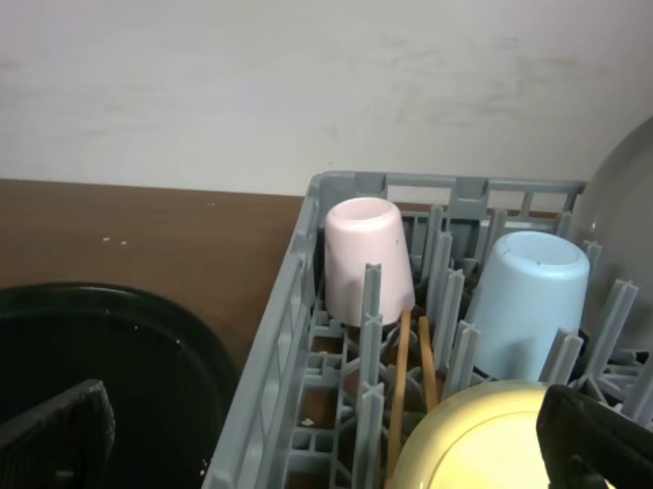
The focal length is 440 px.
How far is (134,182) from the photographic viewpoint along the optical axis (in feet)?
2.17

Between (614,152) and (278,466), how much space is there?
0.36 meters

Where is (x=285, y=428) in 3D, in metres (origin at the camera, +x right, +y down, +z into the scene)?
(-0.023, 0.103, 0.246)

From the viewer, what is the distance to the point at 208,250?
50.0cm

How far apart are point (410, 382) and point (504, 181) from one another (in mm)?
221

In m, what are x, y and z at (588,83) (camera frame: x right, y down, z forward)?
(0.312, -0.192, 0.528)

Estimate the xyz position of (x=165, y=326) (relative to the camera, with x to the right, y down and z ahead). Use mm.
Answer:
(-135, 69, 366)

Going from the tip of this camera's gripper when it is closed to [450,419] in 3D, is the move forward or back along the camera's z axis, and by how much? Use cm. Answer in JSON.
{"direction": "forward", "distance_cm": 7.1}

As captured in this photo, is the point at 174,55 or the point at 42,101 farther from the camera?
the point at 42,101

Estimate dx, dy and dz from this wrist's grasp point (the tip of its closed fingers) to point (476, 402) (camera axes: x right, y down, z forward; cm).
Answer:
(5.8, 2.5, 7.2)

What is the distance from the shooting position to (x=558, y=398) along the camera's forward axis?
89mm

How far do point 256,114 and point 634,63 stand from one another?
459 mm

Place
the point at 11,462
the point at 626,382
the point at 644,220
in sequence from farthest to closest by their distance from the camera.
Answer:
the point at 644,220
the point at 626,382
the point at 11,462

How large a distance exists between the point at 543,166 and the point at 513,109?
0.289 ft

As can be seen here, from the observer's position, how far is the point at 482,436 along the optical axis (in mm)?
157

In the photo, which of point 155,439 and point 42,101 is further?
point 42,101

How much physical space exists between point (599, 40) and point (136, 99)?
0.58m

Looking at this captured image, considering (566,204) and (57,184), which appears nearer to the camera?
(566,204)

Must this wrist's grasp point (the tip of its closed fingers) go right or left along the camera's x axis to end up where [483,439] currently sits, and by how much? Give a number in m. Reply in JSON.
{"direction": "right", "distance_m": 0.058}

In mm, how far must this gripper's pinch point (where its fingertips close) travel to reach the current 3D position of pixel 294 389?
196

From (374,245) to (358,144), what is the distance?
307mm

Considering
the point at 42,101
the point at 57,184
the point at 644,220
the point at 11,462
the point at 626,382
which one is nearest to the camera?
the point at 11,462

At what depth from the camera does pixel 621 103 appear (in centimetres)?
53.4

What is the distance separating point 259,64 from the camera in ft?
1.84

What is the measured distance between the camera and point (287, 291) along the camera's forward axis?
0.845ft

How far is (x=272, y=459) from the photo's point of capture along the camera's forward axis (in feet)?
0.69

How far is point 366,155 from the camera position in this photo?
60.0cm
